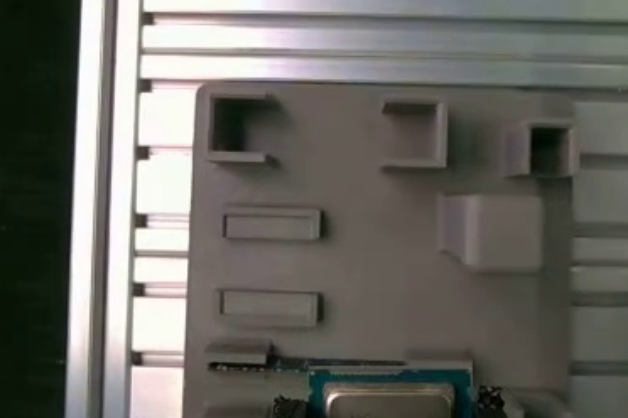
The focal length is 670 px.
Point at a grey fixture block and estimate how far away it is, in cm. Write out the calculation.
Pixel: (492, 231)
Endpoints: (490, 194), (490, 272)
Size in the image = 272 − 194 = 78 px
Actual size ≈ 2.8 cm
Distance = focal length × actual size ÷ size in the image = 670 × 2.8 ÷ 78 = 24.1 cm
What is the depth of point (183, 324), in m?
0.386
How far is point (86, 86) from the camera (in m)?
0.392
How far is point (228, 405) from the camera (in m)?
0.375
